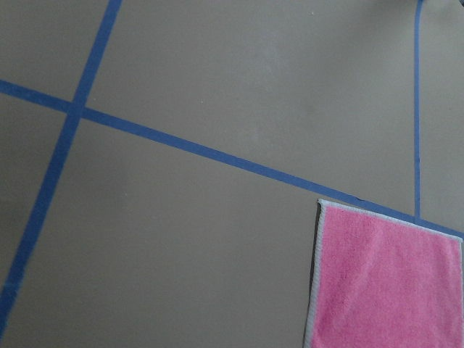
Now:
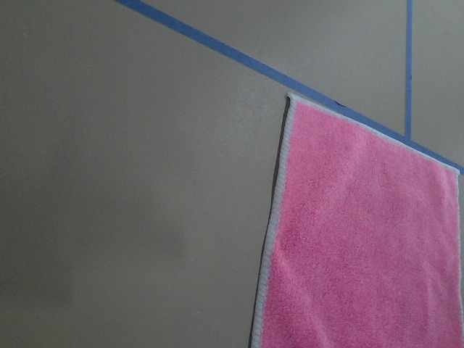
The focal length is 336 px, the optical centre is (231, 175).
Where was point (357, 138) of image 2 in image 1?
[376, 229]
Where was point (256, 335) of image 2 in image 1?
out of view
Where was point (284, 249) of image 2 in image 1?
[320, 335]
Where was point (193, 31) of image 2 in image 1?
[243, 162]
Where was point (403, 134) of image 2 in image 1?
[413, 214]
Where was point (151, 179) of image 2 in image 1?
[220, 295]
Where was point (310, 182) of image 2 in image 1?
[339, 274]
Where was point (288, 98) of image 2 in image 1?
[318, 204]
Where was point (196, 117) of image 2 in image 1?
[249, 237]
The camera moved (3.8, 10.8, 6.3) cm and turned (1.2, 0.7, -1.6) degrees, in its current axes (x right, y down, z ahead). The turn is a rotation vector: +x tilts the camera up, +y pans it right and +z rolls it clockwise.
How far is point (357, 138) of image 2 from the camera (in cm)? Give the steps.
Match in image 1: (376, 229)
Lens distortion: small
Without the rotation = (376, 229) rotated by (-1.2, -0.7, 1.6) degrees = (370, 240)
Parallax in y = 240 - 138 = 102 px
Pixels from centre = 240 - 175 = 65 px
Depth = (focal length * move down - pixels from centre * move ahead) / parallax = (336 * 10.8 - 65 * 6.3) / 102 = (3628.8 - 409.5) / 102 = 3219.3 / 102 = 31.6 cm
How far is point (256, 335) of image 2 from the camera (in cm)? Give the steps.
Match in image 1: out of view, so can't triangulate
Estimated depth ~ 24.3 cm
